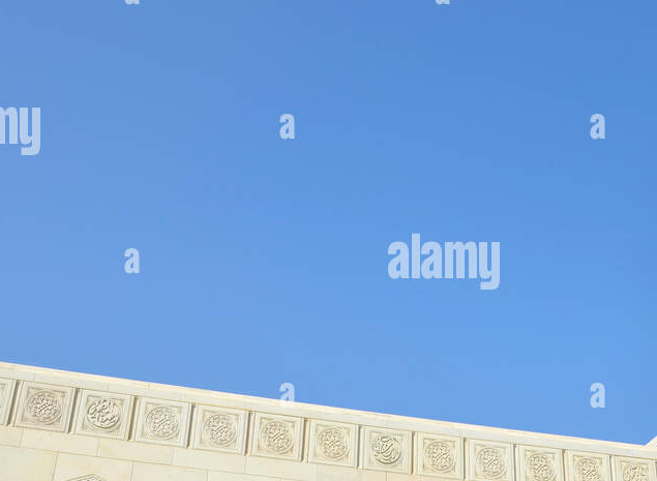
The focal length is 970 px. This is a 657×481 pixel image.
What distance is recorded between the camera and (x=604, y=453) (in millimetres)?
10773

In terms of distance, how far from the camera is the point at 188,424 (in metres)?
9.91

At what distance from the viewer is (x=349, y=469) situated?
10.0 metres

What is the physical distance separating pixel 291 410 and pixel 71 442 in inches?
86.1

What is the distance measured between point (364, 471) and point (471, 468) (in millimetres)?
1201

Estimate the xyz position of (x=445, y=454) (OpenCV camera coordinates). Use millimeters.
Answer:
(1260, 2314, 10347)

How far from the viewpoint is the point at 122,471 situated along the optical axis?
372 inches

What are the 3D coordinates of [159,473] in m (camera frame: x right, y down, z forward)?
(-1.62, 2.26, 9.54)

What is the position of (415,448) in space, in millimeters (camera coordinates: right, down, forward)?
(930, 2232, 10313)

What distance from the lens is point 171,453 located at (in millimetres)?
9678

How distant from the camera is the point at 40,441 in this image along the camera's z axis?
371 inches

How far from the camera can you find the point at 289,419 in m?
10.2

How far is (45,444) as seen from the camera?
30.9 ft

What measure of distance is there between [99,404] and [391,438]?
9.80 ft

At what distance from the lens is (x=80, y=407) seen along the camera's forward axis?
970 centimetres
